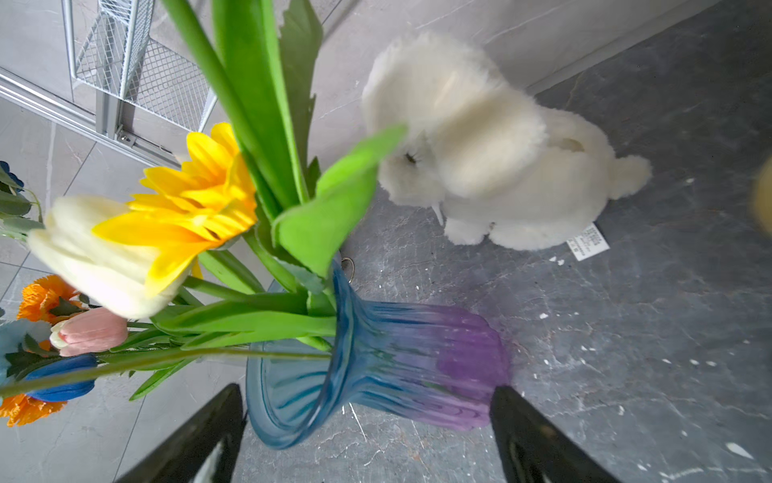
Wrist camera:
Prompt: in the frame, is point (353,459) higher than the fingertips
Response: No.

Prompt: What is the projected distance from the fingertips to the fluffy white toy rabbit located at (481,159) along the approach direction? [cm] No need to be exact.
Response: Around 10 cm to go.

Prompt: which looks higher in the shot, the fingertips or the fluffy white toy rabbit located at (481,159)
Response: In the shot, the fluffy white toy rabbit located at (481,159) appears higher than the fingertips.

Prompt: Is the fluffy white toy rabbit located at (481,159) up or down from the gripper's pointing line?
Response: In the gripper frame, pointing straight at the fluffy white toy rabbit located at (481,159) requires the gripper to move up.

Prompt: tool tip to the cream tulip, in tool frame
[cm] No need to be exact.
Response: Should be 8 cm left, 5 cm up and 1 cm forward.

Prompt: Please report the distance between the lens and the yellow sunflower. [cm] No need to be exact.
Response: Estimated at 9 cm.

